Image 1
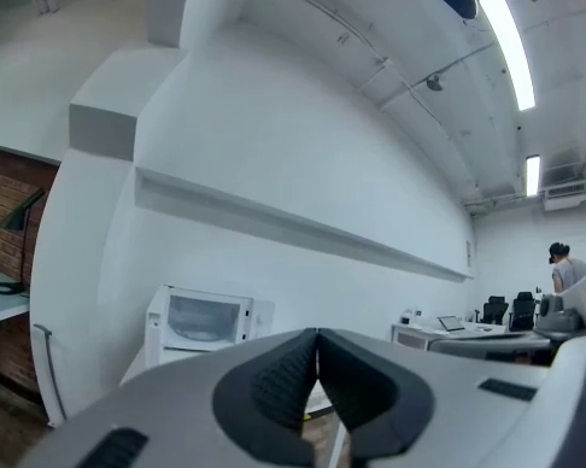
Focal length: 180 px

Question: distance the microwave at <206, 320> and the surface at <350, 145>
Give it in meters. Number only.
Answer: 1.54

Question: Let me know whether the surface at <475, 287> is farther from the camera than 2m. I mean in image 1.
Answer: yes

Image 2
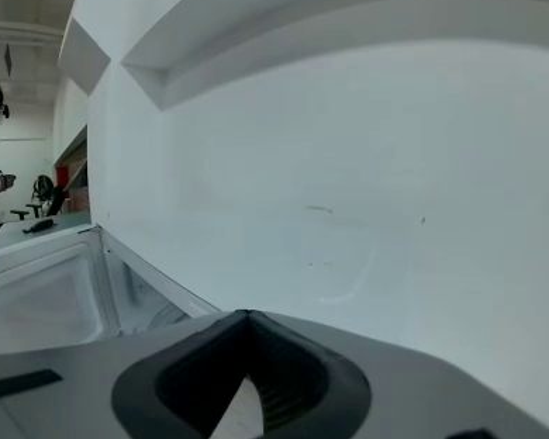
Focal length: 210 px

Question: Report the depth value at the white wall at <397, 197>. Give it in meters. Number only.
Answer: 0.32

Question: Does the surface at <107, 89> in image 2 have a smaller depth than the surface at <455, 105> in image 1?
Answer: yes

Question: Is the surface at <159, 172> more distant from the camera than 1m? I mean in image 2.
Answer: no

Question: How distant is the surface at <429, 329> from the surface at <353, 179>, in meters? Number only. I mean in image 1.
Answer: 1.53

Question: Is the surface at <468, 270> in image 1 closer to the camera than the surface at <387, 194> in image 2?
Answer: no

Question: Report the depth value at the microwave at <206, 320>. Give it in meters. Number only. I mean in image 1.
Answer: 0.79

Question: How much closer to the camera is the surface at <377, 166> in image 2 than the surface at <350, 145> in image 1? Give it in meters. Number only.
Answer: 1.03

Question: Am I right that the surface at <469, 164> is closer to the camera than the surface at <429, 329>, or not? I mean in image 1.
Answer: no

